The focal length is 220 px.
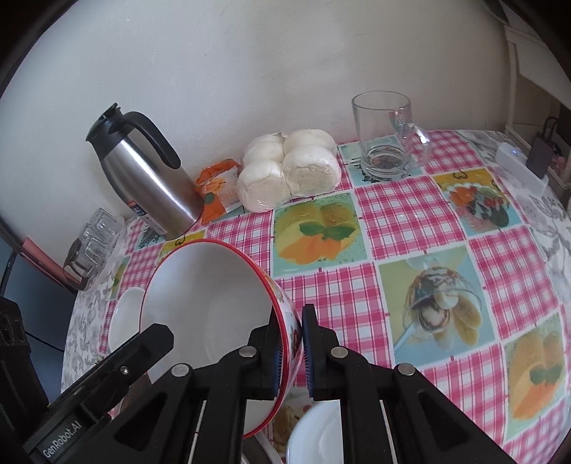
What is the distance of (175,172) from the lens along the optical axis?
33.3cm

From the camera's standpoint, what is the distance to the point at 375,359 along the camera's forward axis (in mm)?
177

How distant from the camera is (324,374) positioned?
0.069m

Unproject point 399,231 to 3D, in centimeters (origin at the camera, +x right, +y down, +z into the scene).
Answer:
(13.0, -2.4, 23.7)

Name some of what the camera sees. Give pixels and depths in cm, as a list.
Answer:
- red-rimmed bowl (210, 303): 15.1 cm
- desk (410, 221): 23.7 cm

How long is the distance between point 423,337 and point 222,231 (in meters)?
0.310

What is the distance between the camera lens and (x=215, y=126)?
37.0 cm

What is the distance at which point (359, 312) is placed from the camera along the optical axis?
206mm

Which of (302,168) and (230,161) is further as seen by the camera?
(230,161)

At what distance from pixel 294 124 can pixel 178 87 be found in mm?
246

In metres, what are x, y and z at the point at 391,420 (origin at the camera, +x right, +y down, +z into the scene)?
(0.036, 0.060, 0.054)

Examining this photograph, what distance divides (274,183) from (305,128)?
187mm

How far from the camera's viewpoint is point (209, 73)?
27.7cm

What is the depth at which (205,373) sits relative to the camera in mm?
68

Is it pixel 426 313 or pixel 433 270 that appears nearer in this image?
pixel 426 313

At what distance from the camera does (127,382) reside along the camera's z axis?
0.076m

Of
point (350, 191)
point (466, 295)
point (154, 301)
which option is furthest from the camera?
point (350, 191)

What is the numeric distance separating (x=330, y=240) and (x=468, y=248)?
0.568ft
